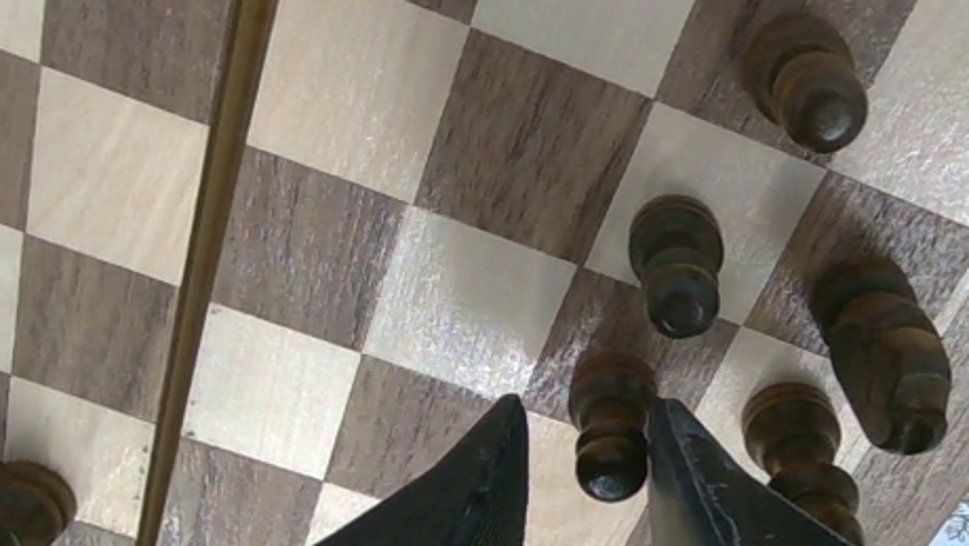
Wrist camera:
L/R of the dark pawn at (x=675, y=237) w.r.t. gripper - Right.
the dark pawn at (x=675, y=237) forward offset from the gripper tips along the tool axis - 0.016 meters.
